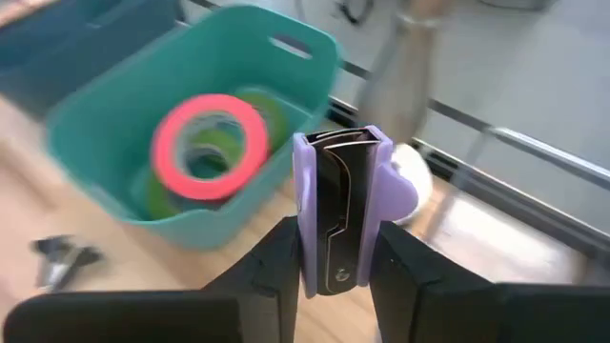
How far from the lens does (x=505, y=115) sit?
1.512 m

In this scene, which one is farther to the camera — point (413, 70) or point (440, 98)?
point (440, 98)

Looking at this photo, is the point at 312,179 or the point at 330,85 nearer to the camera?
the point at 312,179

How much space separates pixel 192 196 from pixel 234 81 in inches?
8.46

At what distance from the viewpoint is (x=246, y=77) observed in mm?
449

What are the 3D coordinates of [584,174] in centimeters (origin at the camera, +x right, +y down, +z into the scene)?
(25.9, 0.1, 27.9)

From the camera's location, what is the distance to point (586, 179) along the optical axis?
0.925 ft

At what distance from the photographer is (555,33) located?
72.50 inches

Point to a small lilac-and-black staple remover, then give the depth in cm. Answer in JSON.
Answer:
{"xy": [340, 211], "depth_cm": 8.1}

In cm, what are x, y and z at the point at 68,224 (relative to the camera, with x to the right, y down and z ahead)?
(-27.1, 5.9, 35.4)

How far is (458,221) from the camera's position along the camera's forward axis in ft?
1.130

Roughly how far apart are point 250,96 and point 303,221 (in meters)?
0.373

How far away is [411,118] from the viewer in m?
0.236

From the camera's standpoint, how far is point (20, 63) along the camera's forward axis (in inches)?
17.95

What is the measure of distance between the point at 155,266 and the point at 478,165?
372mm

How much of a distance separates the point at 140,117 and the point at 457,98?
1.613 metres

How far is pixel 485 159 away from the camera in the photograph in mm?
339

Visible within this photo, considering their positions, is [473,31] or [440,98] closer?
[440,98]
